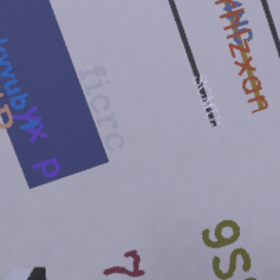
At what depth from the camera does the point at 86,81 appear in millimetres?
180

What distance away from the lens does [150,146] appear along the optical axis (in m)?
0.18

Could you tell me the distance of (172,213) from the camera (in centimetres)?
18.5

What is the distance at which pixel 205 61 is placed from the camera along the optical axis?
0.18m
